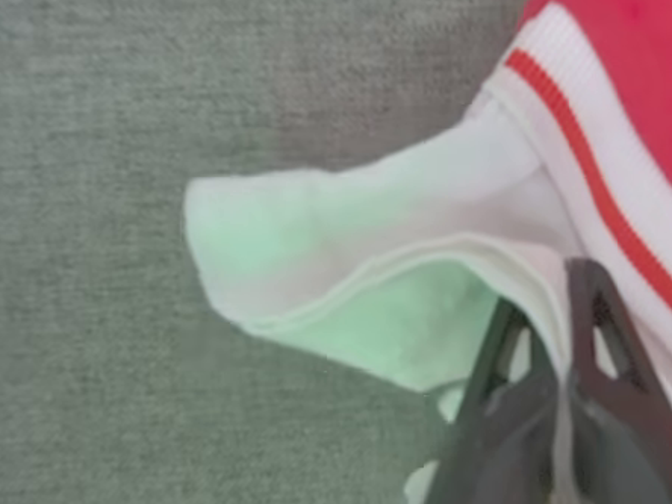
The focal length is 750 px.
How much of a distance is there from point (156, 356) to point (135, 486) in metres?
0.025

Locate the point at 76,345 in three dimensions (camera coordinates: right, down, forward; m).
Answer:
(-0.043, 0.016, 0.147)

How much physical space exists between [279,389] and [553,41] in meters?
0.079

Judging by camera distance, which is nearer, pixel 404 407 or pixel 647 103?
pixel 647 103

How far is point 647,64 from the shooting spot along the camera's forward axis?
0.112 meters

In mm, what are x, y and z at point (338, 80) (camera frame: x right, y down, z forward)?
(0, -29, 132)

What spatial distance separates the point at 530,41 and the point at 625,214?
0.032 metres

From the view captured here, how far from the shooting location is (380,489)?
0.149 meters

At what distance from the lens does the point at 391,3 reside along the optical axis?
12.8cm

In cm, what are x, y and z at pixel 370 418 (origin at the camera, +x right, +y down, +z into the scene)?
(0.7, 3.1, 14.6)

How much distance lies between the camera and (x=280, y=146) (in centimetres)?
13.6

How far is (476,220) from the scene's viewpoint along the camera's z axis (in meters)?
0.115

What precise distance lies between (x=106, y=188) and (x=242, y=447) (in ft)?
0.170

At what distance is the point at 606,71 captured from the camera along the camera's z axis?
0.366 feet

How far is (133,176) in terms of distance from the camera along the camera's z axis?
0.140m

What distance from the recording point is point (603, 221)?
0.368 feet

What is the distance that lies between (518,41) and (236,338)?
0.073 metres

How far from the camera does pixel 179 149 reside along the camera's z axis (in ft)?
0.452

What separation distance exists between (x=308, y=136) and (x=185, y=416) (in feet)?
0.180
